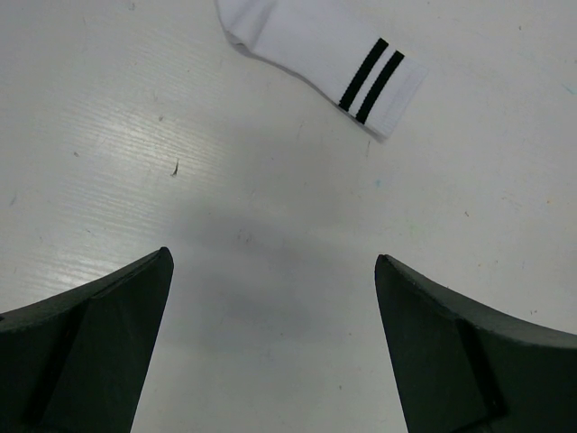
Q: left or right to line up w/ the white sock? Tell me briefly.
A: Right!
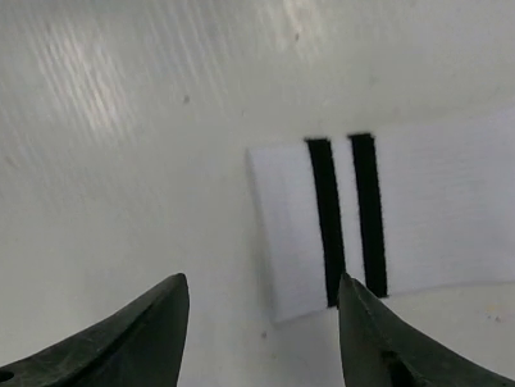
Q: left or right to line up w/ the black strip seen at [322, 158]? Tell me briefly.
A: Right!
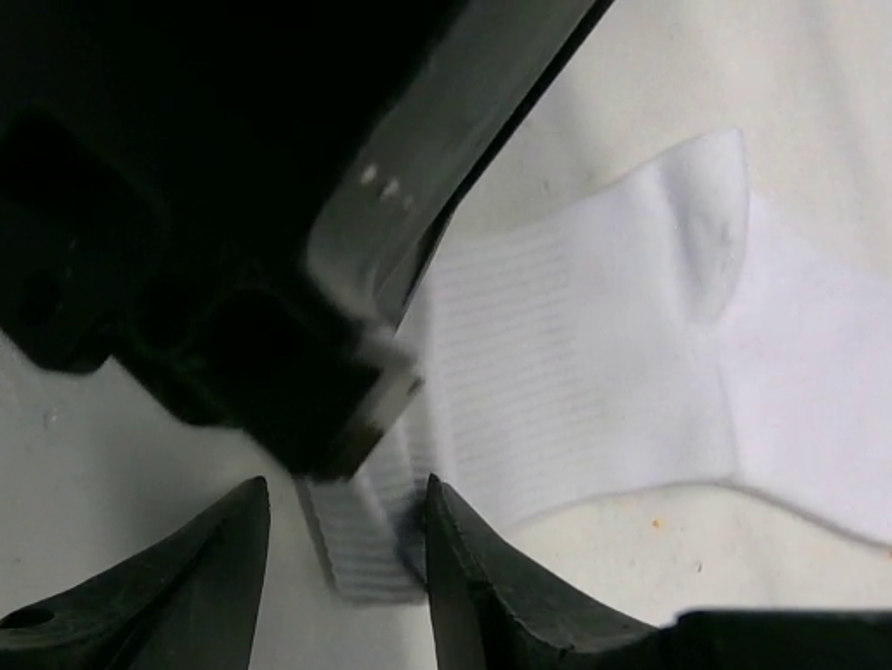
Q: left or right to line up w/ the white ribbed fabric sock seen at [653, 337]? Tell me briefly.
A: Right!
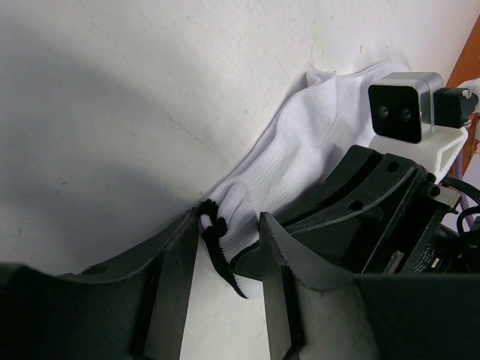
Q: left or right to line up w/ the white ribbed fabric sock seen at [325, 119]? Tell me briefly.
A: Right!
